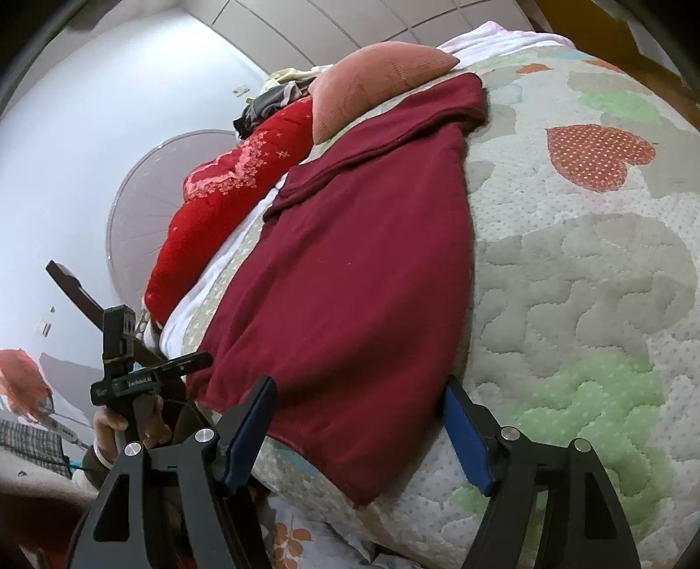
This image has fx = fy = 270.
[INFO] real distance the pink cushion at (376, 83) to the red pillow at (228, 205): 478 mm
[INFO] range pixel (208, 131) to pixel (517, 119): 1942 mm
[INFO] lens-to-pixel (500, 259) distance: 125 mm
